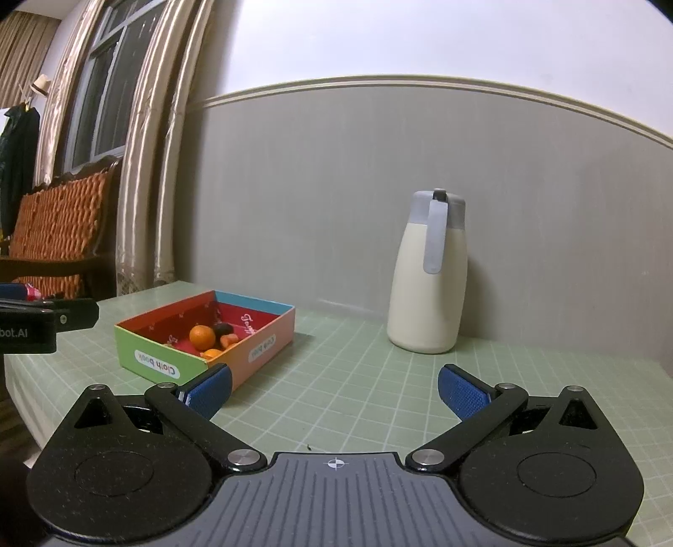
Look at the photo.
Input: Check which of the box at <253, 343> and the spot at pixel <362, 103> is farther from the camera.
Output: spot at pixel <362, 103>
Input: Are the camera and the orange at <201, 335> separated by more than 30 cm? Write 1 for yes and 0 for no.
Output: 1
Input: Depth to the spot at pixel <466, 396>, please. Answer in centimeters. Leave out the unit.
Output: 10.5
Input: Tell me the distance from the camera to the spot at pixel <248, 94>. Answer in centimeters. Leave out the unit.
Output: 72.2
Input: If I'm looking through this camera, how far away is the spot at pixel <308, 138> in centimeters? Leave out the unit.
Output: 68.5
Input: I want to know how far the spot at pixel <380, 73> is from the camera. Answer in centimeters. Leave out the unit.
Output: 61.2
